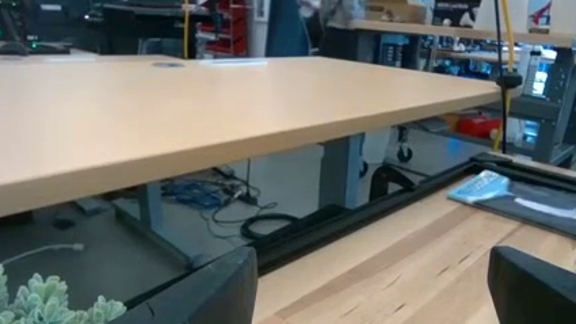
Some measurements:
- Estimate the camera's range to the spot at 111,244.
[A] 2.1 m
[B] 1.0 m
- A
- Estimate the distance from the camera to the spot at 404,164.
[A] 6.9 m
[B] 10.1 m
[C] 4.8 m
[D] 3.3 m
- D
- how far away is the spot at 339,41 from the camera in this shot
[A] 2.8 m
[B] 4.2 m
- A
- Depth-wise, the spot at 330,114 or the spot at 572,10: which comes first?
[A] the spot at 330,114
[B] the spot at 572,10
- A
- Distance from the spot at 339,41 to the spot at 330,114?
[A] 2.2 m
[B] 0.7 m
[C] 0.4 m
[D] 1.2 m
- A
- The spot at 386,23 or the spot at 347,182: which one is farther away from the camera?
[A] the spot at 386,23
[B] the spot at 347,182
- A
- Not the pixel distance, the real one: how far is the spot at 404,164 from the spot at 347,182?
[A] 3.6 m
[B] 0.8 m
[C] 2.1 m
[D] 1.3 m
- C
